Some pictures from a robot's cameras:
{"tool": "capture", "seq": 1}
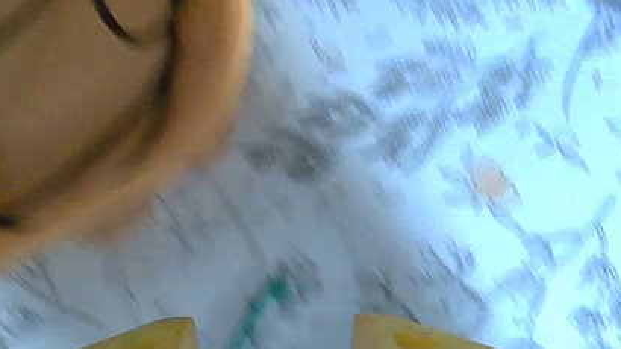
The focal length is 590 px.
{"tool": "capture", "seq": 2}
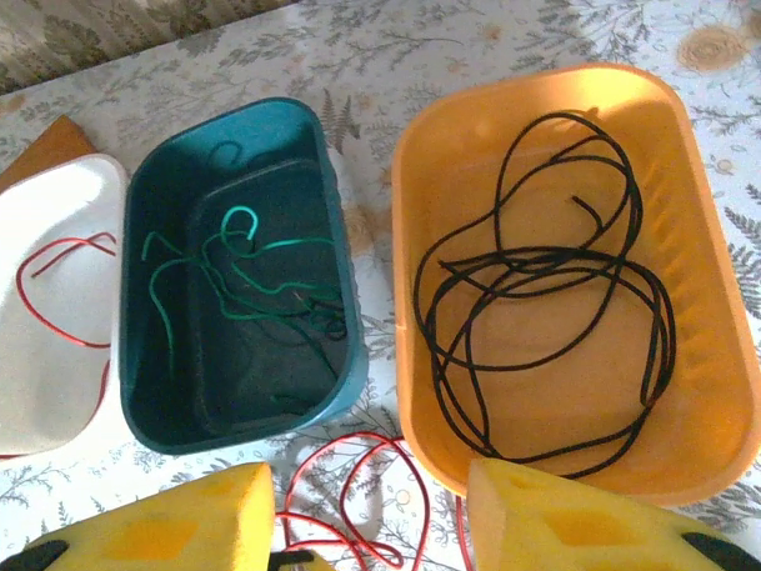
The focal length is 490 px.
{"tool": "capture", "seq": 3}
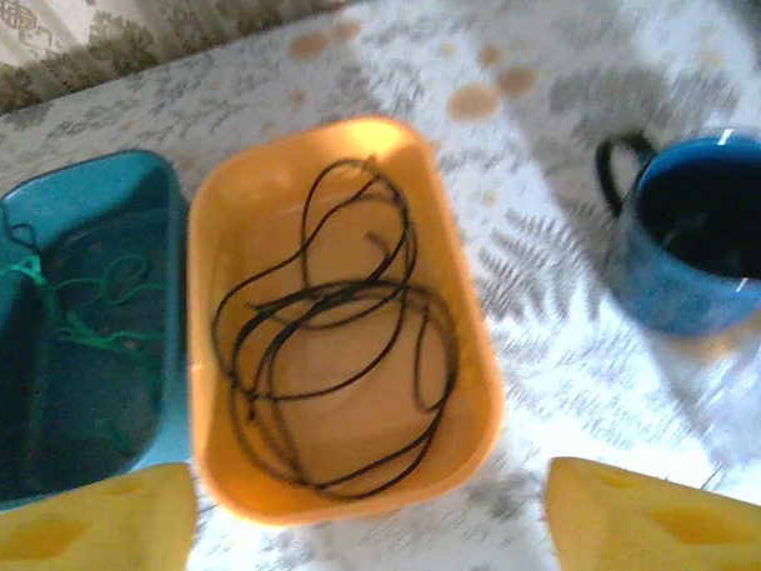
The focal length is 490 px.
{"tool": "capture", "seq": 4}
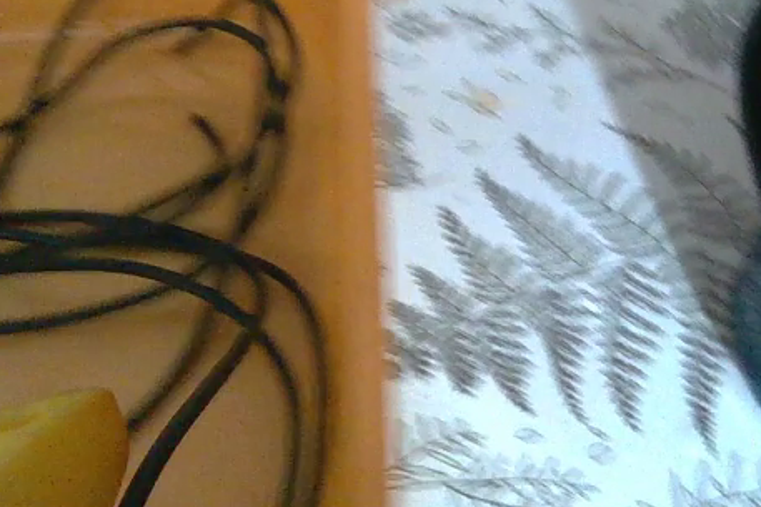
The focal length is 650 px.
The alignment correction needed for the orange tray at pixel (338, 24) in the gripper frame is 2.3 cm to the left and 4.1 cm up.
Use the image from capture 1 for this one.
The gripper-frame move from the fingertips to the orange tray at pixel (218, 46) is 1.3 cm to the left, 2.5 cm up and 7.3 cm forward.
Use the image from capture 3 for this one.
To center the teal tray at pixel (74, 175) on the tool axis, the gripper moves 22.1 cm to the left and 0.1 cm up.
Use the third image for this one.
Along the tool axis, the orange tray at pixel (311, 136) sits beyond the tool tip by 28.3 cm.
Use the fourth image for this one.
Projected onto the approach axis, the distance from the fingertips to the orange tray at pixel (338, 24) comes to 7.3 cm.
